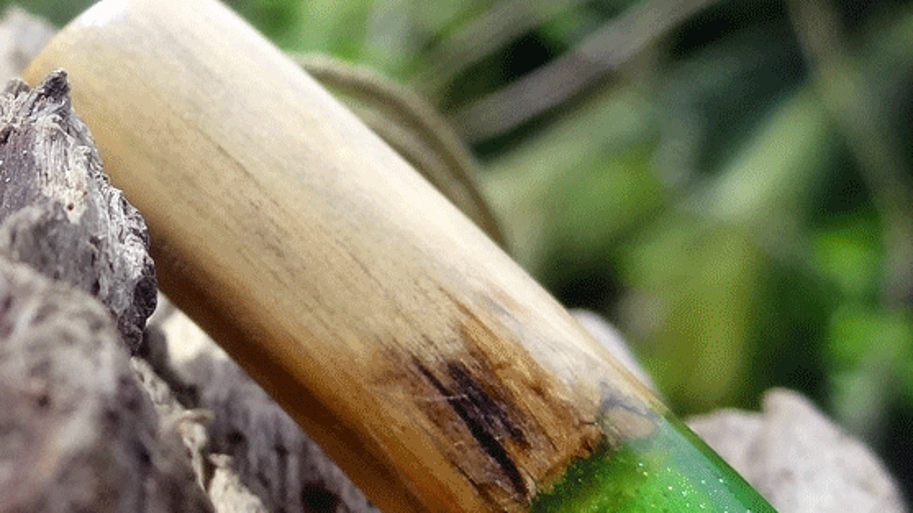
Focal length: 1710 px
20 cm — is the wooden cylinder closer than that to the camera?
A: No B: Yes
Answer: B
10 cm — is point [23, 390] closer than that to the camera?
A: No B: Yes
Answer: B
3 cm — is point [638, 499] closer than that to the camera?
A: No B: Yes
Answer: A
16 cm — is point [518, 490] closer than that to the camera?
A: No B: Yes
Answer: B
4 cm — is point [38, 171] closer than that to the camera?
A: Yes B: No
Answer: B
